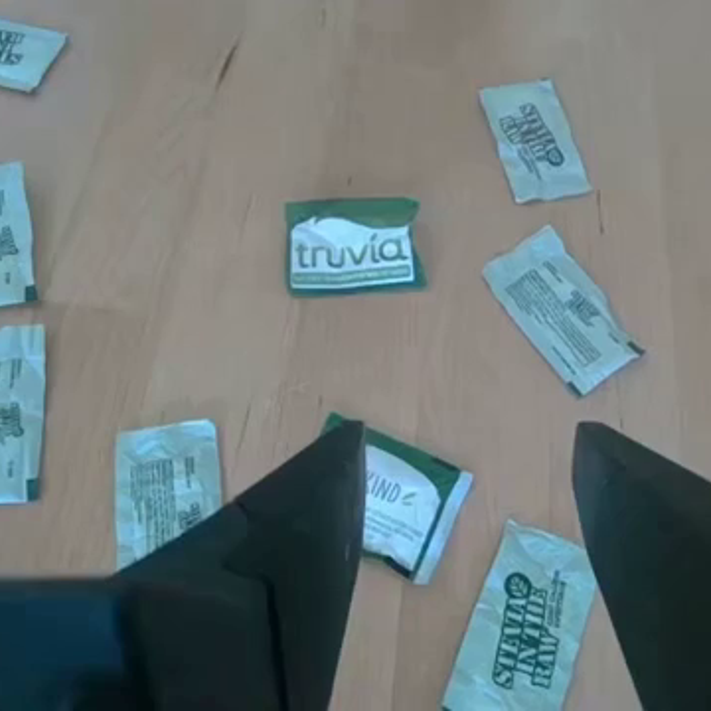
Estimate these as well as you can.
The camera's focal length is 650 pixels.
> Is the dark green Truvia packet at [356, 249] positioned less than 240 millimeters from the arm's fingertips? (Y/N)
Y
